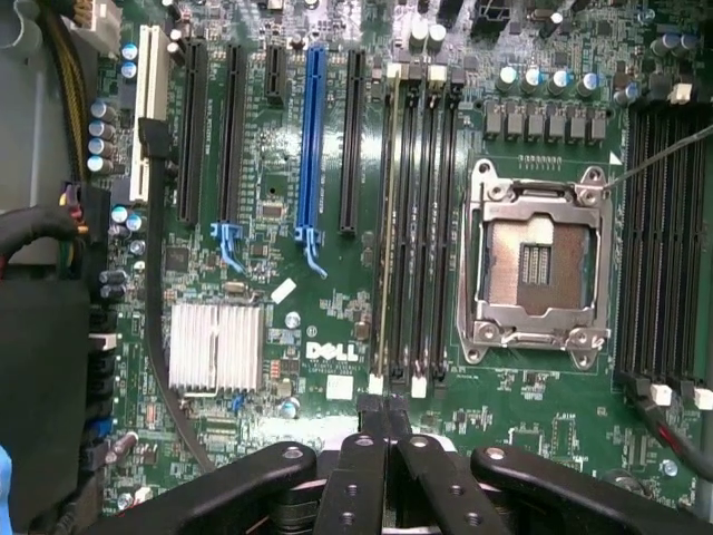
**Question:** Looking at the silver heatsink at (216, 339), how wide is it?
A: 4.4 cm B: 2.8 cm C: 1.7 cm
**Answer:** A

**Question:** Report the depth value at the processor socket at (536, 236).
A: 11.3 cm B: 5.8 cm C: 3.0 cm D: 22.0 cm
**Answer:** D

